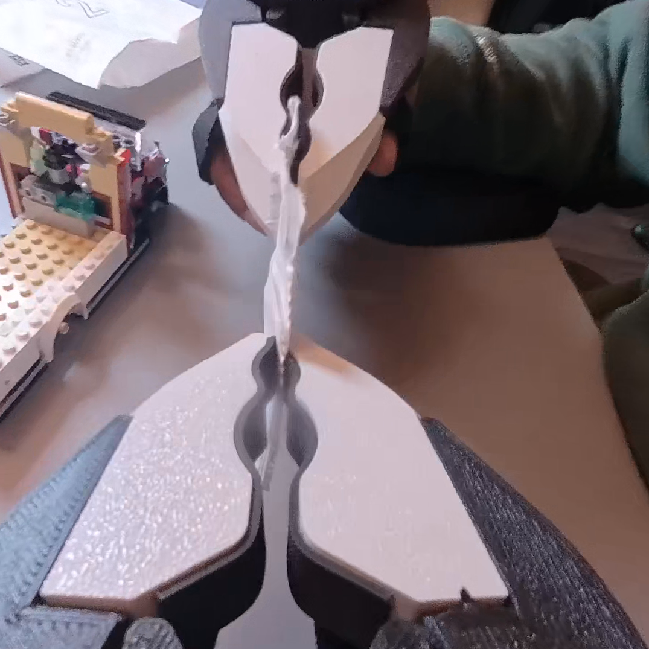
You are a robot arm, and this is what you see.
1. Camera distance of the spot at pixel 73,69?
34 cm
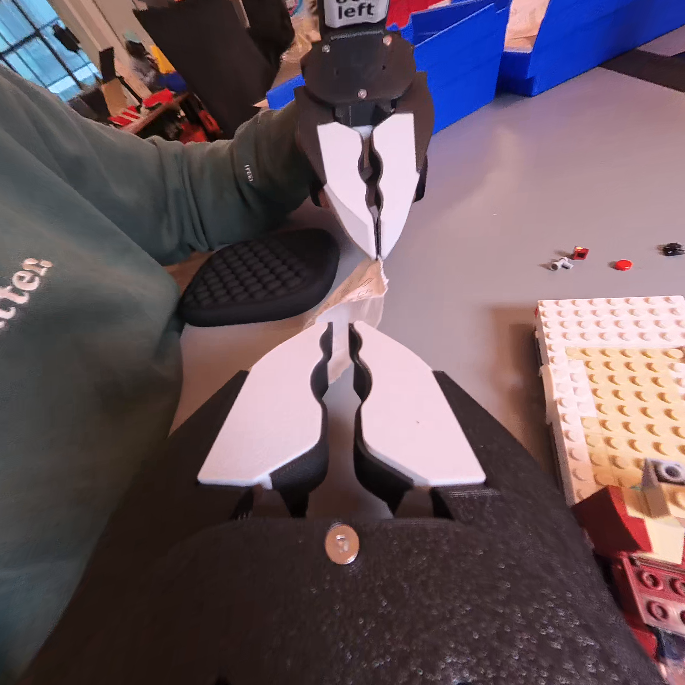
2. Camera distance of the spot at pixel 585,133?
30 cm
